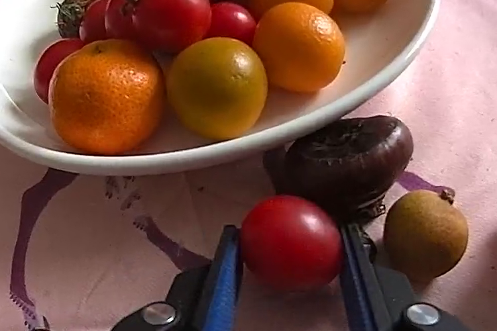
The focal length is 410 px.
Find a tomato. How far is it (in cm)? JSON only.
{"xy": [289, 241], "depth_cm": 11.0}
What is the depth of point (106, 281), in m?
0.13
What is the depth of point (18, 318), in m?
0.12
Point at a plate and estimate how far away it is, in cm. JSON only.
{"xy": [16, 29], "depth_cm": 20.0}
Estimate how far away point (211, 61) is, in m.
0.13
